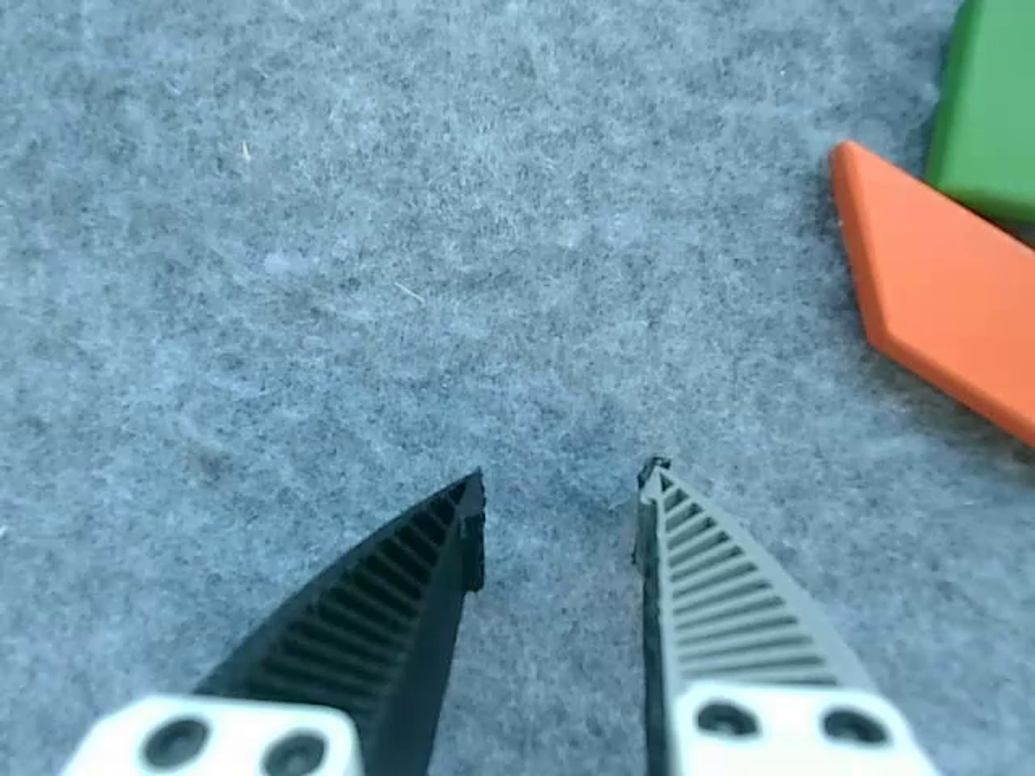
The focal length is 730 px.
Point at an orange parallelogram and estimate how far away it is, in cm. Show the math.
Location: (943, 278)
Opposite edges: (894, 359), (982, 220)
Size in the image = √((982 − 894)² + (359 − 220)²) = 165 px
Real size ≈ 2.5 cm
Depth = focal length × real size / size in the image = 730 × 2.5 / 165 = 11.1 cm
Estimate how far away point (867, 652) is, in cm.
12.3
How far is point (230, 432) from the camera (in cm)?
13.5
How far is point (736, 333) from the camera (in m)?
0.129
